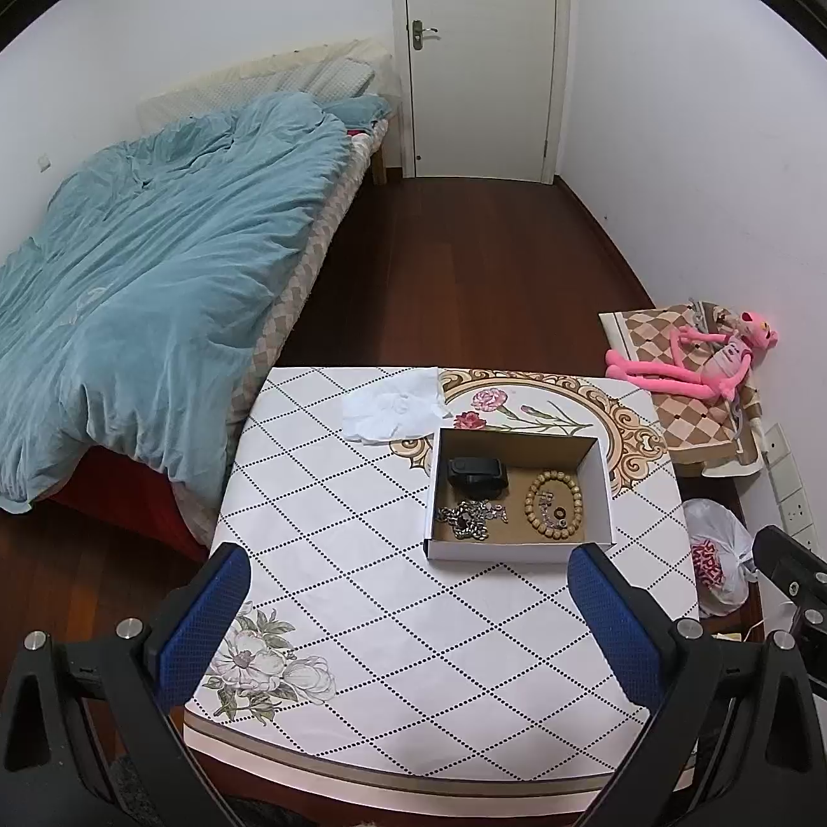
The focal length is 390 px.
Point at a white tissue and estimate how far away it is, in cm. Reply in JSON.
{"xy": [402, 406], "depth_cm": 49.1}
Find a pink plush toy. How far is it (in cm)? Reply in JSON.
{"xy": [723, 371], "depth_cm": 68.7}
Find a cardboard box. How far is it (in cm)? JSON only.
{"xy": [525, 455], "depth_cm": 41.9}
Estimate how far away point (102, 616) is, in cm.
73.1
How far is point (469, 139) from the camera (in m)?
1.79
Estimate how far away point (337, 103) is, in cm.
131.3
